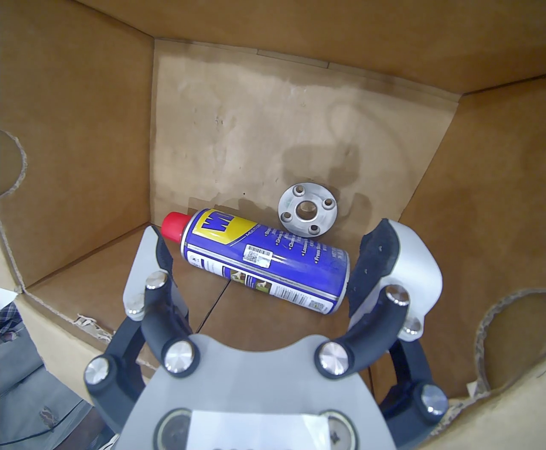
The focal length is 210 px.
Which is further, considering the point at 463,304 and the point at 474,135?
the point at 474,135

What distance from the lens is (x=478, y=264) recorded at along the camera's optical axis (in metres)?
0.093

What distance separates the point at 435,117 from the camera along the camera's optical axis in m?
0.159

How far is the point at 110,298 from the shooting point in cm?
16.7

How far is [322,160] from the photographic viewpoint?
0.642ft

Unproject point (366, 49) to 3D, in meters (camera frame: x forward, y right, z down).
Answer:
(0.123, 0.066, -0.110)

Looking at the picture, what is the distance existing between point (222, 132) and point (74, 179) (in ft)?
0.467

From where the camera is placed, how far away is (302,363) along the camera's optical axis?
2.24 inches

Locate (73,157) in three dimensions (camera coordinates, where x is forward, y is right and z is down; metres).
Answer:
(0.170, -0.169, -0.053)

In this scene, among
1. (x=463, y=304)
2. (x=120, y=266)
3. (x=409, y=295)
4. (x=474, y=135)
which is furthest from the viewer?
(x=120, y=266)

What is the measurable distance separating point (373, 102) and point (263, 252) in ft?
0.531

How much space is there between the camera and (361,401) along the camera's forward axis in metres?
0.050

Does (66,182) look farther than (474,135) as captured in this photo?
Yes

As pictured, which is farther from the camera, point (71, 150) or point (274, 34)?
point (71, 150)

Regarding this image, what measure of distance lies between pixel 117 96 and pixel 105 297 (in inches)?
7.34

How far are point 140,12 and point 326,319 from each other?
0.976 ft

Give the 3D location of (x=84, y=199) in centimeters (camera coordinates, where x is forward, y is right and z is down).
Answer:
(18.9, -17.5, -1.7)

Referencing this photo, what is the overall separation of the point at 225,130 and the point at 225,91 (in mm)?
36

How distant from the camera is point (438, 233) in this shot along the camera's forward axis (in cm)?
13.3

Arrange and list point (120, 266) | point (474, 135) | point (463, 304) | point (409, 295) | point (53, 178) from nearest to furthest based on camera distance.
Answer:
point (409, 295) < point (463, 304) < point (474, 135) < point (53, 178) < point (120, 266)

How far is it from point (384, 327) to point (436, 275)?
31 mm

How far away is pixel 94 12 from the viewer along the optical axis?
0.455 ft

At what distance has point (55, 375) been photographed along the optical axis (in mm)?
183
